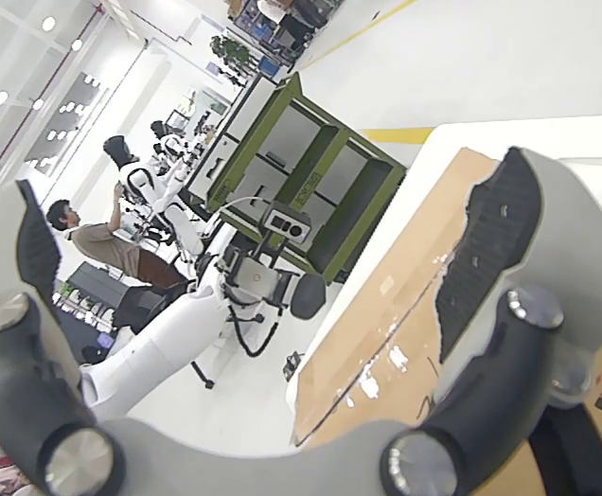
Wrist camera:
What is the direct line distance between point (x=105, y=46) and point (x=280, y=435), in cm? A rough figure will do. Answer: approximately 648 cm
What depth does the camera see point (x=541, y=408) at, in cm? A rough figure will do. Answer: approximately 7 cm
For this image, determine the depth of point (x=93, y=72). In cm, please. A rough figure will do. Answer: approximately 637 cm
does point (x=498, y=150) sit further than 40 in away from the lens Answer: no
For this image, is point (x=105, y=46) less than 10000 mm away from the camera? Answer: yes
